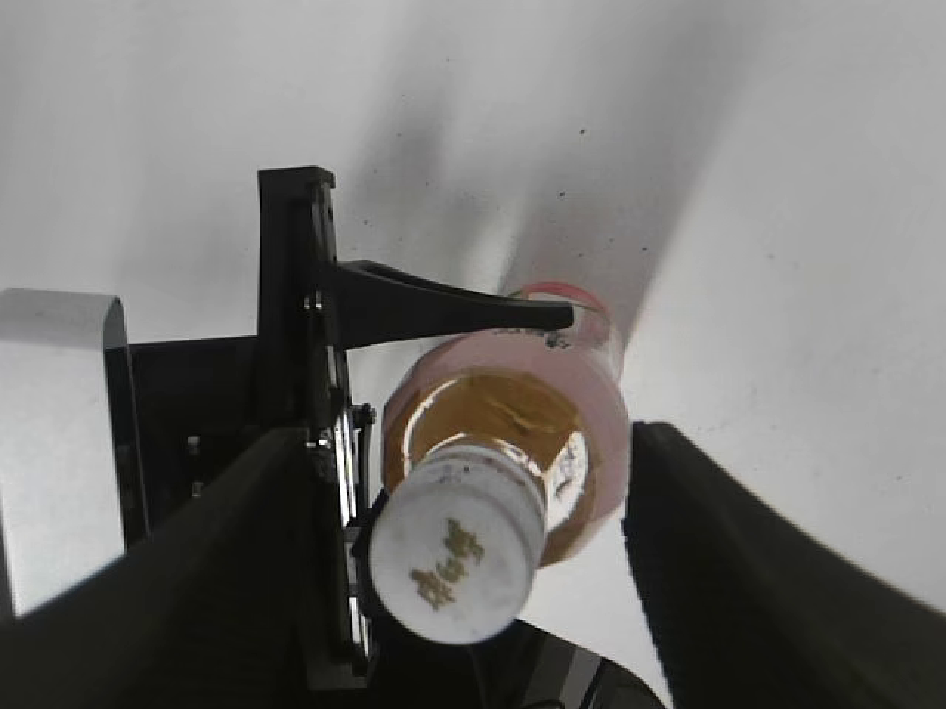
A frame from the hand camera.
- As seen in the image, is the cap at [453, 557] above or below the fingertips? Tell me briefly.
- In the image, the cap at [453, 557] is below the fingertips.
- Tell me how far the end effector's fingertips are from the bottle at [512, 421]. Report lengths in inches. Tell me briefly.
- About 1.0 in straight-line.
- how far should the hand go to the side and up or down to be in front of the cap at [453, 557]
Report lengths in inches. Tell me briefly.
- Correction is 0.1 in to the left and 0.3 in down.
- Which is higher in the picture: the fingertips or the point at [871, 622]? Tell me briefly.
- In the picture, the fingertips appear higher than the point at [871, 622].
